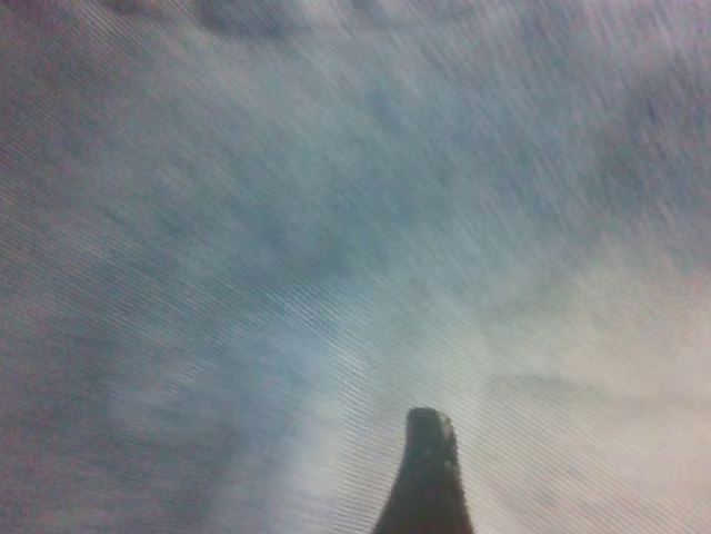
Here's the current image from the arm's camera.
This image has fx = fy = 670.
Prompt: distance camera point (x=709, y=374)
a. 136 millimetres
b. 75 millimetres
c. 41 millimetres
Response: a.

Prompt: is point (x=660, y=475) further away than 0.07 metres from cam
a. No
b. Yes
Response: b.

